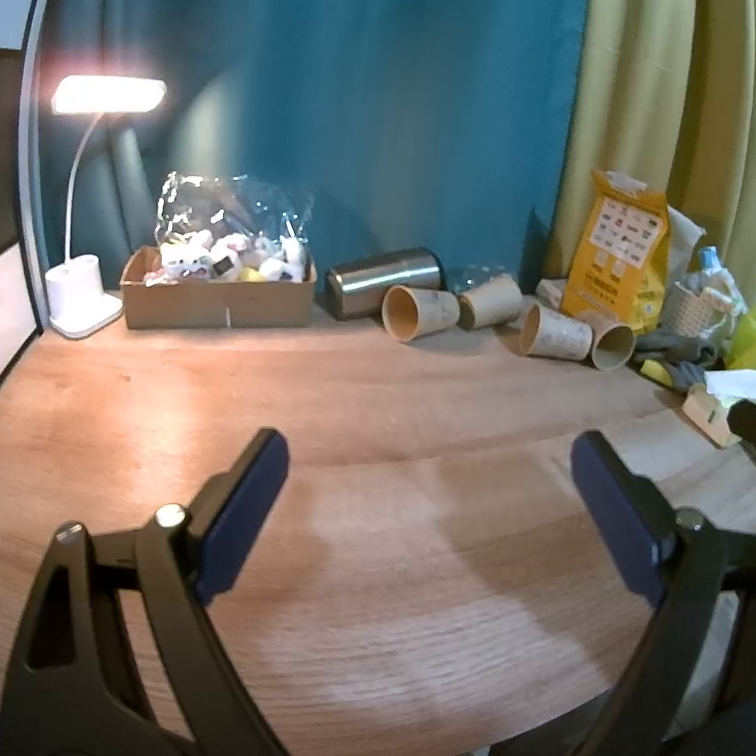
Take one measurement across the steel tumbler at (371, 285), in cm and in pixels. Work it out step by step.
True size: about 16.8 cm
Endpoints: (326, 296), (441, 269)
Size in the image = sqrt((441 - 326)^2 + (296 - 269)^2) = 118 px
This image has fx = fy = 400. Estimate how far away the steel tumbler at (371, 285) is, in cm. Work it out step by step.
Depth = focal length * true size / size in the image = 400 * 16.8 / 118 = 56.9 cm
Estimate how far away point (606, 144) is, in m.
0.620
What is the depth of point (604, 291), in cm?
57.8
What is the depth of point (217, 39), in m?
0.355
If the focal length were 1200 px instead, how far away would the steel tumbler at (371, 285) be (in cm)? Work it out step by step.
Depth = focal length * true size / size in the image = 1200 * 16.8 / 118 = 170.8 cm
